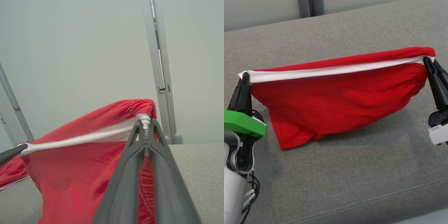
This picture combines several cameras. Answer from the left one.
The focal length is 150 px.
What's the camera depth reading for the point at (139, 21)? Reply in plain English.
Answer: About 61.3 centimetres.
What's the camera depth reading for the point at (198, 150)? Reply in plain English.
Answer: About 38.5 centimetres.
What's the camera depth reading for the point at (164, 13)? Reply in plain English.
Answer: About 56.6 centimetres.
What's the camera depth reading for the point at (209, 190)? Reply in plain English.
Answer: About 25.8 centimetres.
What's the camera depth reading for the point at (70, 59)? Reply in plain English.
Answer: About 81.6 centimetres.
